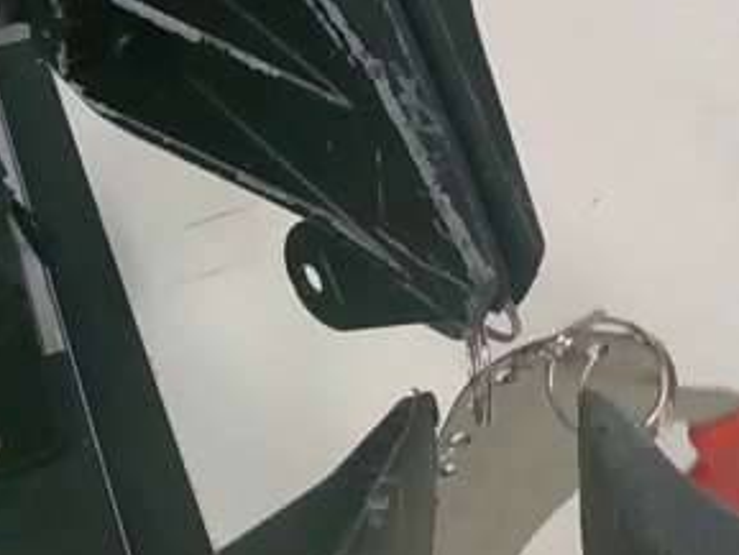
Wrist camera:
<question>Checking: how far is point column 359, row 320 from point column 228, row 528? Use cm.</question>
<answer>I get 31.7 cm.</answer>
<question>Checking: how far is point column 689, row 297 from point column 397, row 359? Use cm.</question>
<answer>I get 16.6 cm.</answer>
<question>Checking: how far is point column 54, row 438 from point column 216, row 106? Use cm.</question>
<answer>I get 37.3 cm.</answer>
<question>What's the depth to point column 359, row 320? Use cm.</question>
<answer>It's roughly 18.4 cm from the lens.</answer>
<question>Estimate how far from the lens point column 54, row 438 is. Use cm.</question>
<answer>It's about 50.4 cm away.</answer>
